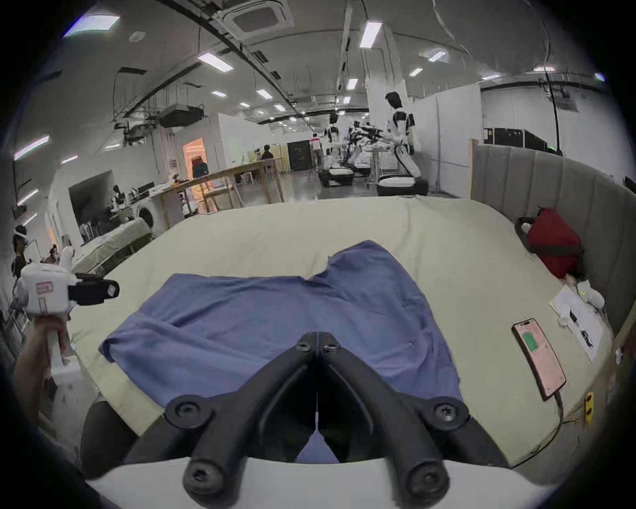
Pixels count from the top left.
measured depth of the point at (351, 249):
426 mm
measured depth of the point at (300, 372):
78 mm
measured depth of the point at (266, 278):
400 mm
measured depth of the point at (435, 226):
571 mm
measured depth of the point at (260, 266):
474 mm
